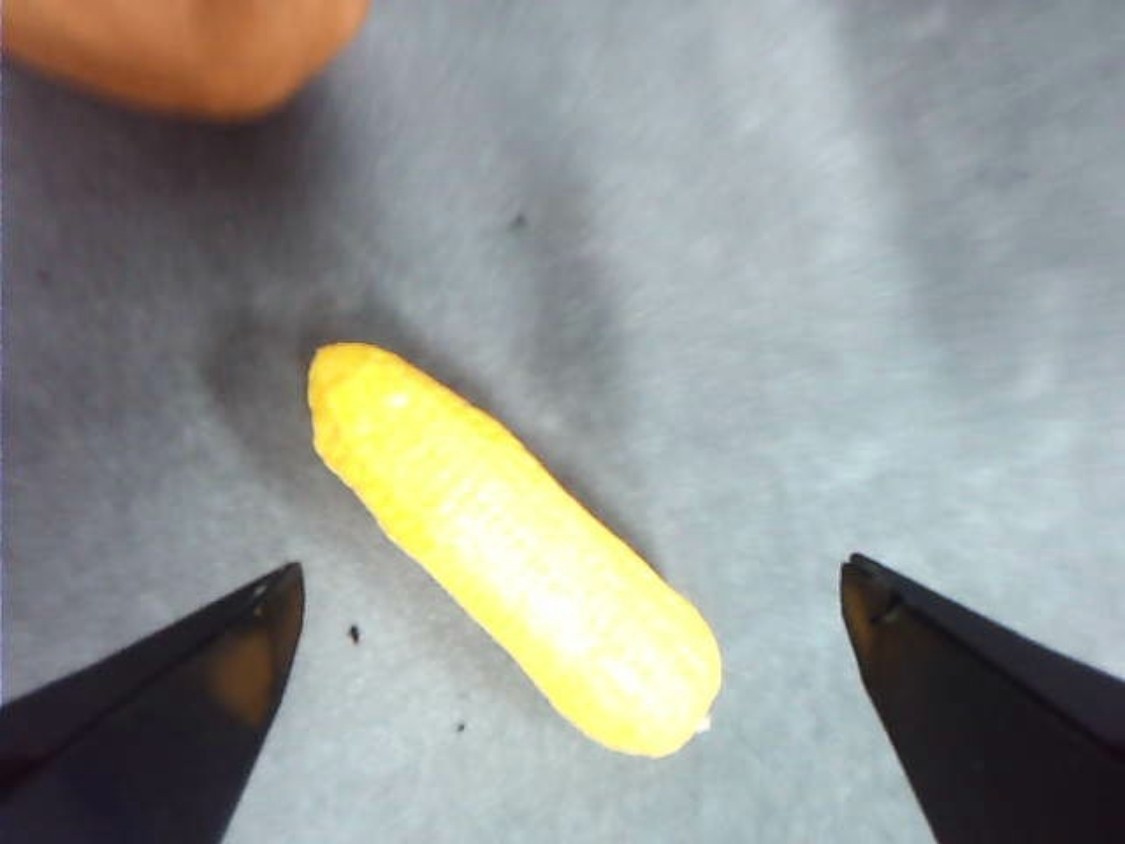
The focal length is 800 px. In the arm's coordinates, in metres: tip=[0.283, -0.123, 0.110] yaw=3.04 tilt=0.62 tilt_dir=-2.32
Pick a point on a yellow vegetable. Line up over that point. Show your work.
Yellow vegetable: at (519, 544)
Spot straight below the gripper: (464, 585)
Offset right in the picture ≈ 0.011 m
Offset up in the picture ≈ 0.009 m
Picture right, in the arm's axes = (cos(yaw), sin(yaw)) = (cos(3.04), sin(3.04)) = (-0.995, 0.101)
Picture up, in the arm's axes = (-sin(yaw), cos(yaw)) = (-0.101, -0.995)
Move = offset right · picture right + offset up · picture up = 0.011 · (-0.995, 0.101) + 0.009 · (-0.101, -0.995) = (-0.012, -0.008) m
New position = tip + move = (0.283, -0.123) + (-0.012, -0.008) = (0.271, -0.131) m
Length of the move = √((-0.012)² + (-0.008)²) = 0.014 m
Lined up already (within 0.02 m)? 0.014 < 0.02, so yes
